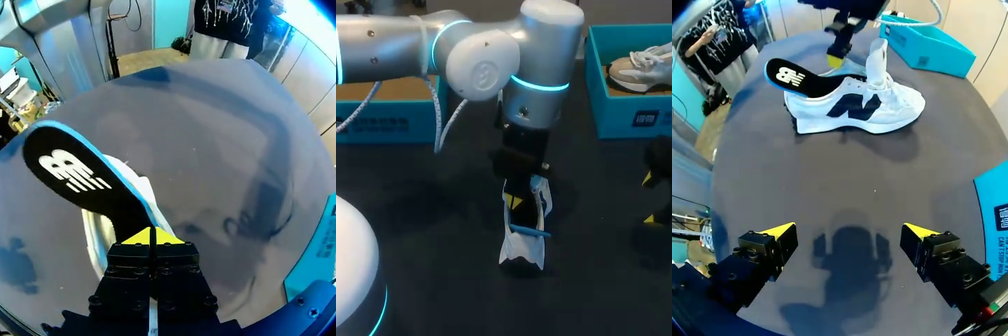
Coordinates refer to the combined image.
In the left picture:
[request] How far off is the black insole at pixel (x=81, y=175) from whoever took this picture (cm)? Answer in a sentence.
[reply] It's about 10.1 cm away.
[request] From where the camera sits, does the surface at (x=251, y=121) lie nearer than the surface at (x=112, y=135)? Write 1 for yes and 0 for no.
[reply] 0
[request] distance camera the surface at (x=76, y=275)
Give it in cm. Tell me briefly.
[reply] Depth: 16.0 cm.
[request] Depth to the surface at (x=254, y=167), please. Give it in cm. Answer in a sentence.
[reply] The depth is 26.5 cm.
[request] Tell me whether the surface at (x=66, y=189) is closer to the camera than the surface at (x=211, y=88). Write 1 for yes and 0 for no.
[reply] 1
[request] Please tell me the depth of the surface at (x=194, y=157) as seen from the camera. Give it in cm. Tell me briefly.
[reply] 25.8 cm from the camera.
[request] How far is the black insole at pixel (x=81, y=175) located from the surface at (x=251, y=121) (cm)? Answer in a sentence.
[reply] It comes to 36.7 cm.
